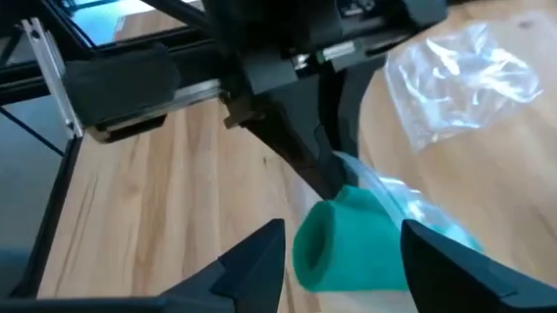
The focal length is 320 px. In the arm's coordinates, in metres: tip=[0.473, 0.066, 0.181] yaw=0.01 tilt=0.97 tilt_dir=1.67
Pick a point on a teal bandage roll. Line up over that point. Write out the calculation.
Teal bandage roll: pixel (345, 244)
Spot straight below the gripper: (349, 264)
Gap right in the image ~ -0.002 m
Gap up in the image ~ 0.008 m
Image right, in the arm's axes = (cos(yaw), sin(yaw)) = (cos(0.01), sin(0.01)) = (1.000, 0.010)
Image up, in the arm's axes = (-sin(yaw), cos(yaw)) = (-0.010, 1.000)
Move = gap right * image right + gap up * image up = -0.002 * (1.000, 0.010) + 0.008 * (-0.010, 1.000) = (-0.002, 0.008) m
Goal = tip + move = (0.473, 0.066) + (-0.002, 0.008) = (0.471, 0.074) m
Length of the move = sqrt((-0.002)**2 + 0.008**2) = 0.008 m
Lined up to begin with (within 0.02 m)? 0.008 < 0.02, so yes
